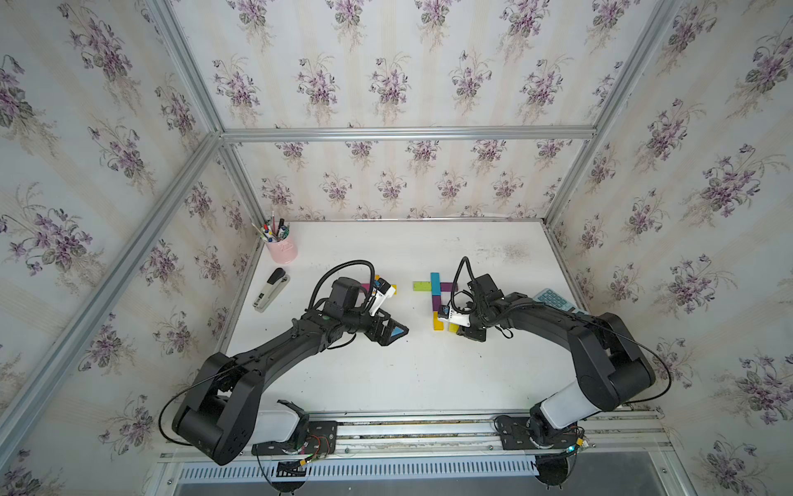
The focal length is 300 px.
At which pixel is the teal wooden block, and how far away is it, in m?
(435, 277), 1.057 m
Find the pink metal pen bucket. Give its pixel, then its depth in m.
(285, 251), 1.047 m
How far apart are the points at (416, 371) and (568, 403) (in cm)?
40.1
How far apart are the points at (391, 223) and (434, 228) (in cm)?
18.2
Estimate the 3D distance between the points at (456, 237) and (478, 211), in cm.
18.5
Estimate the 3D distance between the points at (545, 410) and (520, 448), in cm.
16.4
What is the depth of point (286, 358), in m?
0.515
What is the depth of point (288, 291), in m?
1.037
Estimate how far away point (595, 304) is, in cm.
102.7
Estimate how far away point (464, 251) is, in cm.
114.2
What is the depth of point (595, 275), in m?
1.039
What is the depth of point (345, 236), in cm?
120.5
